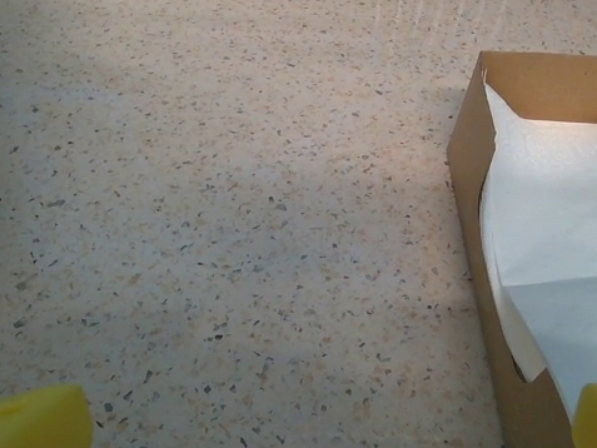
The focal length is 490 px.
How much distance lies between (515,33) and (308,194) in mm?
220

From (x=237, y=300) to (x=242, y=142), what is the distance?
9.5cm

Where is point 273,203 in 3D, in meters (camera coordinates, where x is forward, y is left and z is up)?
(0.229, 0.011, 0.010)

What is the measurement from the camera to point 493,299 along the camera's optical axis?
0.537 ft

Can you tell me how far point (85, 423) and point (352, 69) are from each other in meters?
0.258

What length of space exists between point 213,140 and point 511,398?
0.182 m

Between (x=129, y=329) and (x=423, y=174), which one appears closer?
(x=129, y=329)

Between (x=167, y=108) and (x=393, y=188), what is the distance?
0.132 meters

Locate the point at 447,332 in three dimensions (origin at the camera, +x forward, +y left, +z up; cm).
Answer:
(18.8, -5.8, -4.2)

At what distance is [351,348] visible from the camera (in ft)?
0.600

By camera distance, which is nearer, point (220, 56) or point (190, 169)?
point (190, 169)

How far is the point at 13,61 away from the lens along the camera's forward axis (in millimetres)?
298

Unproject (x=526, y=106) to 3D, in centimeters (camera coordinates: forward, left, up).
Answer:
(22.3, -10.6, 5.5)

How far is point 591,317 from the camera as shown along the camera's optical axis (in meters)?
0.149

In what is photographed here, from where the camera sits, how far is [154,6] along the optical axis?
13.60 inches

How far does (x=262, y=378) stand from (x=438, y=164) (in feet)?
0.465

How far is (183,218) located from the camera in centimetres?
22.2

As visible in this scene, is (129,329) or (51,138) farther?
(51,138)

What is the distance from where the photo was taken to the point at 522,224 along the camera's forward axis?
0.577 ft

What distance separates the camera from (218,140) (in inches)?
10.09

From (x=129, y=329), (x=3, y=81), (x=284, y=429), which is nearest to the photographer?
(x=284, y=429)

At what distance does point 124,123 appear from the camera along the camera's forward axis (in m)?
0.264

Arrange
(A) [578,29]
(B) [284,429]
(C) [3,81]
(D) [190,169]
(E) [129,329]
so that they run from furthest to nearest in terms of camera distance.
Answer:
(A) [578,29]
(C) [3,81]
(D) [190,169]
(E) [129,329]
(B) [284,429]
